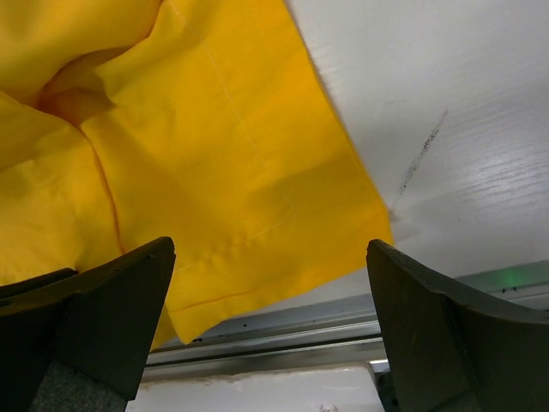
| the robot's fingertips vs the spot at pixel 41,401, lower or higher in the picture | higher |
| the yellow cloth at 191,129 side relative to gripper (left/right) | left |
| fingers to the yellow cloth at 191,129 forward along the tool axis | 2.8 inches |
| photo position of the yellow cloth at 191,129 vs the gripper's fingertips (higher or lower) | higher |
